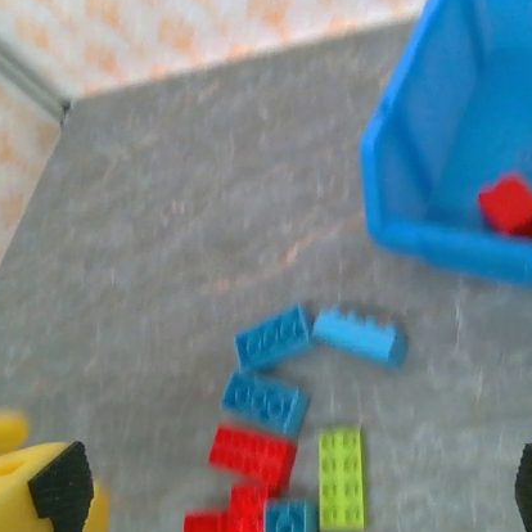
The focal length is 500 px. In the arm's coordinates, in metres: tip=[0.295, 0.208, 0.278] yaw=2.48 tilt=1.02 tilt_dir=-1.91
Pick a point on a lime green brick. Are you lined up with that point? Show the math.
Lime green brick: at (339, 445)
Going straight down, the gripper lands at: (500, 521)
Error right in the image: about -0.099 m
Error up in the image: about 0.050 m
Image right, in the arm's axes = (cos(yaw), sin(yaw)) = (cos(2.48), sin(2.48)) = (-0.789, 0.614)
Image up, in the arm's axes = (-sin(yaw), cos(yaw)) = (-0.614, -0.789)
Move = error right * image right + error up * image up = -0.099 * (-0.789, 0.614) + 0.050 * (-0.614, -0.789) = (0.047, -0.100) m
Goal = tip + move = (0.295, 0.208) + (0.047, -0.100) = (0.342, 0.108) m
Length of the move = sqrt(0.047^2 + (-0.100)^2) = 0.110 m
Lined up (within 0.02 m)? 0.110 >= 0.02, so no
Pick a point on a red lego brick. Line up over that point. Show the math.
Red lego brick: at (514, 210)
Going straight down, the gripper lands at: (500, 521)
Error right in the image: about 0.047 m
Error up in the image: about 0.190 m
Image right, in the arm's axes = (cos(yaw), sin(yaw)) = (cos(2.48), sin(2.48)) = (-0.789, 0.614)
Image up, in the arm's axes = (-sin(yaw), cos(yaw)) = (-0.614, -0.789)
Move = error right * image right + error up * image up = 0.047 * (-0.789, 0.614) + 0.190 * (-0.614, -0.789) = (-0.154, -0.121) m
Goal = tip + move = (0.295, 0.208) + (-0.154, -0.121) = (0.141, 0.087) m
Length of the move = sqrt((-0.154)^2 + (-0.121)^2) = 0.196 m
Already lined up (within 0.02 m)? 0.196 >= 0.02, so no
